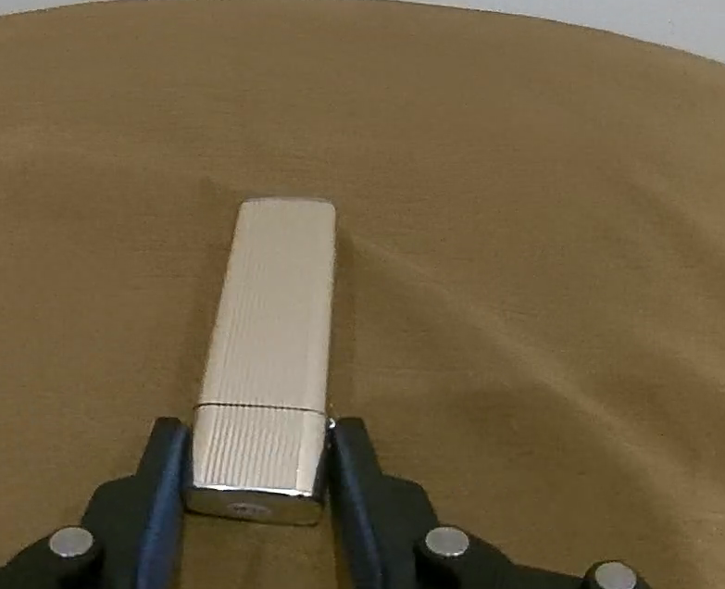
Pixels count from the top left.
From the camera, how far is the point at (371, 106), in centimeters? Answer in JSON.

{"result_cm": 20.0}

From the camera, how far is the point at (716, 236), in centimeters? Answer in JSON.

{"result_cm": 17.4}

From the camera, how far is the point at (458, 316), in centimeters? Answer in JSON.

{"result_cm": 14.4}

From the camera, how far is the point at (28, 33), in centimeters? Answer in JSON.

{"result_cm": 23.6}

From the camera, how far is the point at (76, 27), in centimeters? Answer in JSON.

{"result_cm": 23.9}

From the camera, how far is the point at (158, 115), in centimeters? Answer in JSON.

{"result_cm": 19.0}

